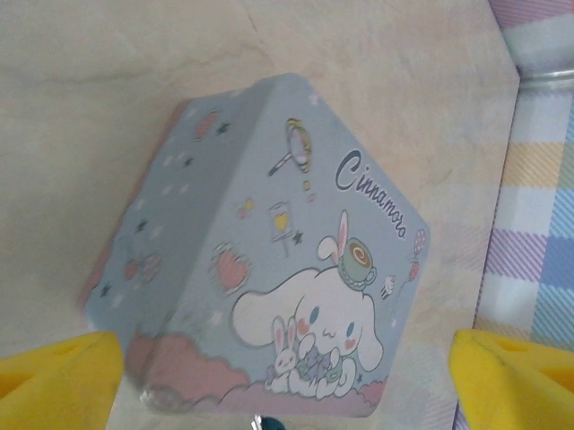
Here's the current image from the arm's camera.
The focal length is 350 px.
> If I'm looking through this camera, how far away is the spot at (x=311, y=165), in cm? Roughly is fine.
15 centimetres
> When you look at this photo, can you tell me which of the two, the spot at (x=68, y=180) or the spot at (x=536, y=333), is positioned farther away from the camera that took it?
The spot at (x=536, y=333)
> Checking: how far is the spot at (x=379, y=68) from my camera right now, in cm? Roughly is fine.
31 centimetres
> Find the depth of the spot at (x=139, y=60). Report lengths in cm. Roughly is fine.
16 centimetres
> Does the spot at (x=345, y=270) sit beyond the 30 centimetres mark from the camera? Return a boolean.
False
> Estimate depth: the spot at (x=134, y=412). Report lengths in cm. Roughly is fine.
18 centimetres
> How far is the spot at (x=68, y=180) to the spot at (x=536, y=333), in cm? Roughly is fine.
75 centimetres
